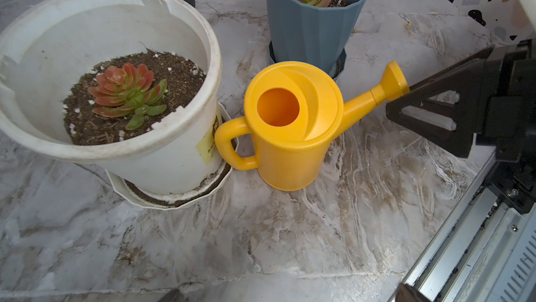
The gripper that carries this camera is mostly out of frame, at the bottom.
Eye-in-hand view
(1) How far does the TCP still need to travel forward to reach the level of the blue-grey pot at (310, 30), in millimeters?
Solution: 249 millimeters.
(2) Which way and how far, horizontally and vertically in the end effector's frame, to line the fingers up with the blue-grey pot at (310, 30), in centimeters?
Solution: Right by 2.2 centimeters / up by 11.8 centimeters.
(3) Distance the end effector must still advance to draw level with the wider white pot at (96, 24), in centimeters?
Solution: 17.5 centimeters.
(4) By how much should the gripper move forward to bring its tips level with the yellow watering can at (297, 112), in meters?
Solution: 0.150 meters.
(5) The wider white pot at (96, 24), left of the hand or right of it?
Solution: Left.
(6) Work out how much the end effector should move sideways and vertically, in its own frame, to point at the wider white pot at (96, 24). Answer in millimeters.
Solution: Left by 182 millimeters / up by 116 millimeters.
